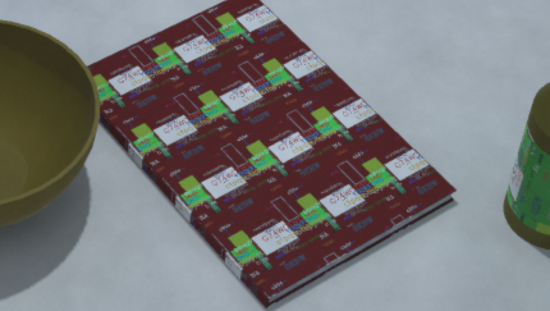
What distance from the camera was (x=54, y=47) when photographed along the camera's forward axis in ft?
3.518

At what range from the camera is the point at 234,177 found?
1.078 meters

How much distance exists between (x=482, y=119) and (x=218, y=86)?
0.190m

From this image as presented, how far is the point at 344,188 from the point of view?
1.078 meters

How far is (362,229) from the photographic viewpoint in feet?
3.466

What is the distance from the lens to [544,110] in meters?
1.007

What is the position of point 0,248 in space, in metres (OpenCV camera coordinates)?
(-0.180, 0.061, 1.037)

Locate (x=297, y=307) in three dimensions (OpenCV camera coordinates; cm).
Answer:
(1.4, 9.8, 102.5)

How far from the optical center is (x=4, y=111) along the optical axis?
3.609 feet

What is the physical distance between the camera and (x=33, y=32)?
42.31 inches

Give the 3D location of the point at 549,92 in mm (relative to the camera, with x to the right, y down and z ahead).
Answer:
(171, -39, 1010)

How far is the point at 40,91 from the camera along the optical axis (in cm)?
109.2

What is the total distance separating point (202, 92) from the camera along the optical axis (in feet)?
3.696
